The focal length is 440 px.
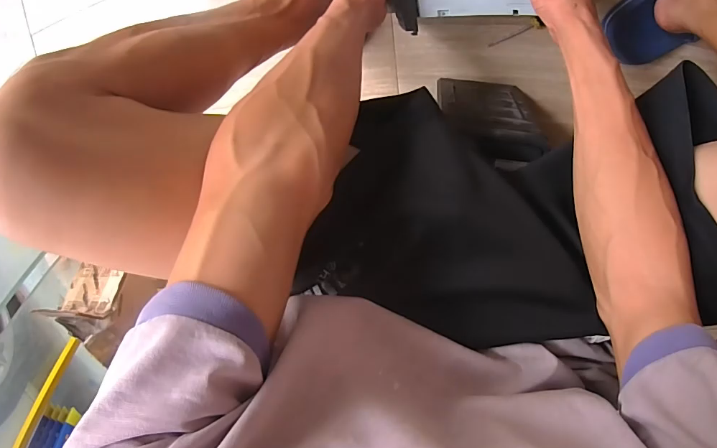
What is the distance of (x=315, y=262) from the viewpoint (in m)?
0.343

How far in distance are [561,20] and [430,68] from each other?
0.900 ft

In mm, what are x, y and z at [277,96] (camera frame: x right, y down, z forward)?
(-55, -88, 289)

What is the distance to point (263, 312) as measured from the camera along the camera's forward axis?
0.224 metres

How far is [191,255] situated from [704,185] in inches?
14.24

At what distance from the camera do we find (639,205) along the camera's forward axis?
27.7 cm

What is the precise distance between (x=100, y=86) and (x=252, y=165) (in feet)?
0.448

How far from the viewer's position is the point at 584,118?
328 mm

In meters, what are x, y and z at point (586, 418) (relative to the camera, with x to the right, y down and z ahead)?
(0.139, 0.116, 0.223)

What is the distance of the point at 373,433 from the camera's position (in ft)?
0.670

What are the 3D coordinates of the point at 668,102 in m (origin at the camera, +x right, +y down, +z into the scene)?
(0.291, -0.124, 0.332)

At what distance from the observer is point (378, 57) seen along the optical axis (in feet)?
1.975

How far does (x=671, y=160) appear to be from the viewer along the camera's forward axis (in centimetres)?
29.5

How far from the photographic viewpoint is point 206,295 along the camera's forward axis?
0.672 ft

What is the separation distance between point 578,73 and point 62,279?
121.1 centimetres

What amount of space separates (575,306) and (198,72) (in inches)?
14.16

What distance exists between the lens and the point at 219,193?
9.65 inches
